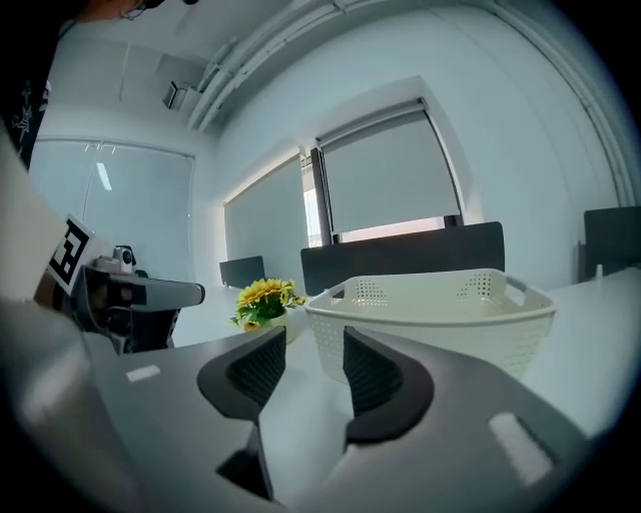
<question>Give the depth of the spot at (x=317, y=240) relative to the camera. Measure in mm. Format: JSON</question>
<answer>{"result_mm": 1023}</answer>
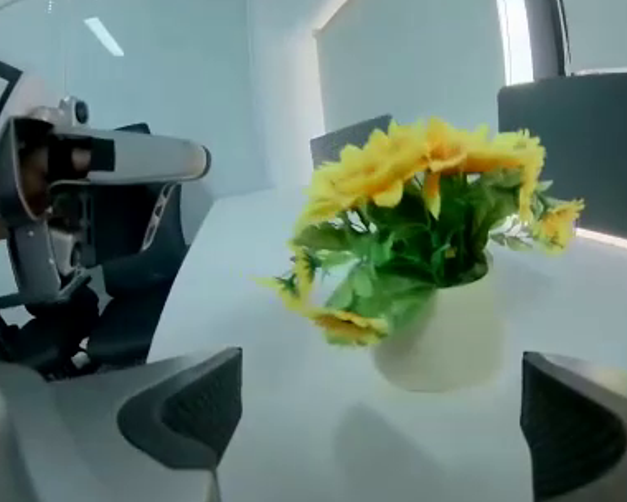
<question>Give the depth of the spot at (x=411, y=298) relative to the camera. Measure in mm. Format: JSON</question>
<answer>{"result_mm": 120}</answer>
